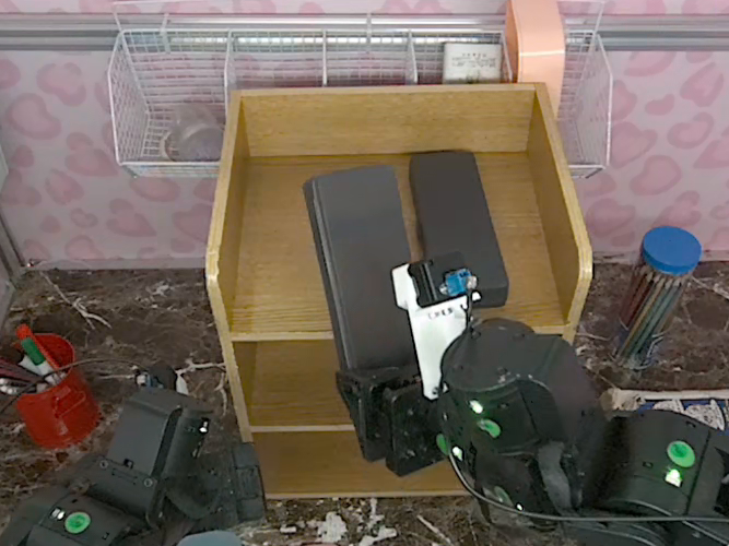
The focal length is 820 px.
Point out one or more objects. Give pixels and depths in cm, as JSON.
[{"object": "blue-lid pencil tube", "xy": [671, 254], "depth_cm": 96.4}]
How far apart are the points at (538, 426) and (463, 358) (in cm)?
5.5
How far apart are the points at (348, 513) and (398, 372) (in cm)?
46.3
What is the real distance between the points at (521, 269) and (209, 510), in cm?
36.5
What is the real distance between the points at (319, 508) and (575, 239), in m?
0.469
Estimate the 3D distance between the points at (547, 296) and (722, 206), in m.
0.596
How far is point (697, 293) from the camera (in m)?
1.199
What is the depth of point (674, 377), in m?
1.102
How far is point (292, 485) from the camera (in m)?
0.976
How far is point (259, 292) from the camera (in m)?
0.766
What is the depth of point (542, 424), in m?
0.442
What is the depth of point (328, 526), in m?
0.962
